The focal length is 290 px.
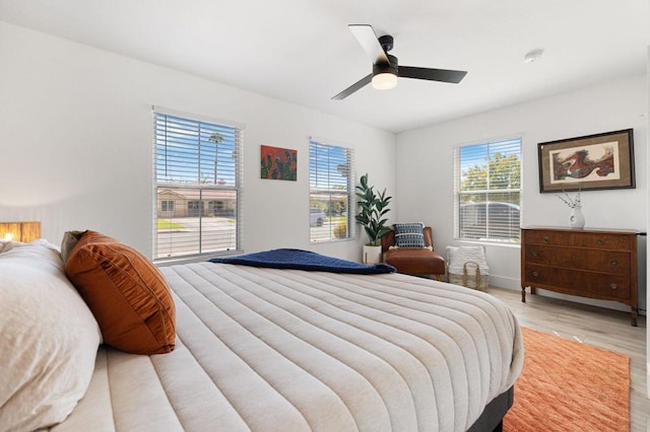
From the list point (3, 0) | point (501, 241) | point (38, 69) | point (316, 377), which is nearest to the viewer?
point (316, 377)

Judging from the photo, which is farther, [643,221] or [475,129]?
[475,129]

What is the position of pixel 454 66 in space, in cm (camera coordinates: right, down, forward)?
(130, -151, 292)

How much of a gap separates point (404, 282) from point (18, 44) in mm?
3443

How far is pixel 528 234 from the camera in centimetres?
347

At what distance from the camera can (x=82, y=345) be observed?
2.23ft

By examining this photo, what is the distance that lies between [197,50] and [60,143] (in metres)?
1.42

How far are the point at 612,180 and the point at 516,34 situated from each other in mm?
2180

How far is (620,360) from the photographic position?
2148mm

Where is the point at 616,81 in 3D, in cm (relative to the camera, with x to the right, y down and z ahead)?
(325, -150, 322)

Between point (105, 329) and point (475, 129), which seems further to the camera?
point (475, 129)

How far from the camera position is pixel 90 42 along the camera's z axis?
252 centimetres

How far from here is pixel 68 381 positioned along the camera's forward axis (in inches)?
24.1

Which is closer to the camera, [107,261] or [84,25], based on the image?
[107,261]

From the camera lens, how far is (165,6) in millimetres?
2080

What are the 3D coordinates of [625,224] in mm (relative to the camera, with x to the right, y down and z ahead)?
(3339, 96, 3225)

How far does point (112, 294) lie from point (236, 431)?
1.86 ft

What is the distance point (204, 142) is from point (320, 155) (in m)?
1.70

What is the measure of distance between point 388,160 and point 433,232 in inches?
60.4

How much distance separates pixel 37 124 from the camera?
238 cm

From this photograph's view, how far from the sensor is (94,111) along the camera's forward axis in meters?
2.62

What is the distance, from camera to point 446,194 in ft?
15.7

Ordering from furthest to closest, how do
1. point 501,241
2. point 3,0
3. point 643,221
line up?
point 501,241 > point 643,221 > point 3,0
